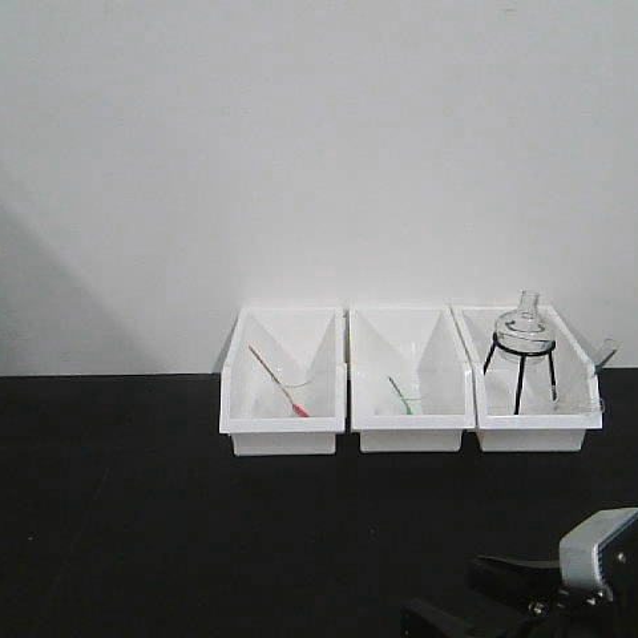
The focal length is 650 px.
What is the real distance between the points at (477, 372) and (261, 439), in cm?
28.7
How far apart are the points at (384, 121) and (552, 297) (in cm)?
36.5
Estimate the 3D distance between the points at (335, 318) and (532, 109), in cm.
40.2
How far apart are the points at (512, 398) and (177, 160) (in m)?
0.583
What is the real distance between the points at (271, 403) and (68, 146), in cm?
45.1
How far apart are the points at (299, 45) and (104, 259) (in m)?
0.414
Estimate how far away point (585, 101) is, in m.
0.887
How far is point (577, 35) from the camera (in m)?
0.853
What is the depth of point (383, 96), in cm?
87.0
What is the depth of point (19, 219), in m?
0.923
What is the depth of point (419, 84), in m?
0.869
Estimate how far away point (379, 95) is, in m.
0.870
